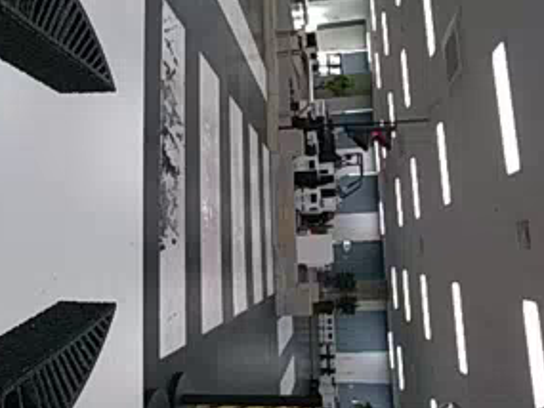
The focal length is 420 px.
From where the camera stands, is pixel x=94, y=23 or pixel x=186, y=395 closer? pixel x=94, y=23
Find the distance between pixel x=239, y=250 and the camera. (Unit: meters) 4.34
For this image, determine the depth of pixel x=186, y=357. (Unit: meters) 2.76
